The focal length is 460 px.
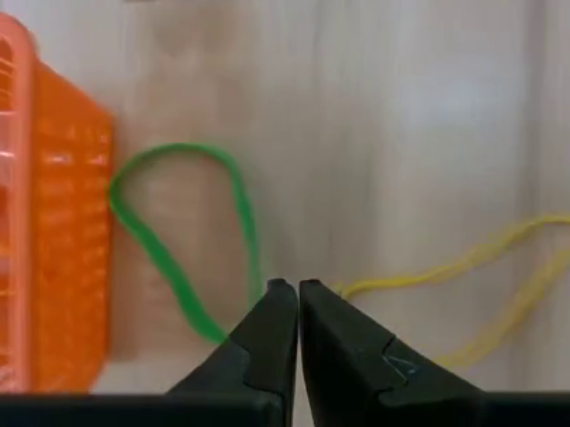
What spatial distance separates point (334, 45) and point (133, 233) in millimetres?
85

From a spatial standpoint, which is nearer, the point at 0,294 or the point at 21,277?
the point at 21,277

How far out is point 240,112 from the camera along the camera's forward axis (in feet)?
0.45

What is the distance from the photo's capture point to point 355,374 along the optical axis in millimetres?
65

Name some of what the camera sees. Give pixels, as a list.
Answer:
- yellow rubber band [532,279]
- green rubber band [182,230]

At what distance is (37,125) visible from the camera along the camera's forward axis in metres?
0.09

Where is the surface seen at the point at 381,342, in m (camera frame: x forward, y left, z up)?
(0.073, -0.015, -0.021)

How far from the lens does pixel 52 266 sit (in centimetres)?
10.4

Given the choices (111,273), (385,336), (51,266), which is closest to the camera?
(385,336)

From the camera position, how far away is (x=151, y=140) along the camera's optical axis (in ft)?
0.47

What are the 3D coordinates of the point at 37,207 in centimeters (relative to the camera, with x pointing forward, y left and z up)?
(9.4, 5.3, 0.1)

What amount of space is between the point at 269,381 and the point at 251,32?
0.351 feet

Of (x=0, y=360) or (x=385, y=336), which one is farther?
(x=0, y=360)

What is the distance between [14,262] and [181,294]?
6.1cm

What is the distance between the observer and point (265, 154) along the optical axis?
0.451 feet

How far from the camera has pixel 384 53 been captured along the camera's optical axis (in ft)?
0.43

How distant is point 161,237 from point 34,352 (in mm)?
55

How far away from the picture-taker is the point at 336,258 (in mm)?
137
